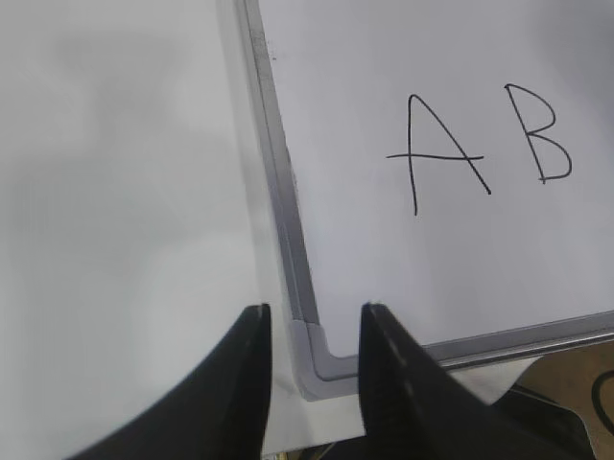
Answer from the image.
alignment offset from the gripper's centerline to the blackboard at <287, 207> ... 1.7 centimeters left and 3.5 centimeters down
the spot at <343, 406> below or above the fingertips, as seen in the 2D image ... below
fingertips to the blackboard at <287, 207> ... 20.5 centimeters
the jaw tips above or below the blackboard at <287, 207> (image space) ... below
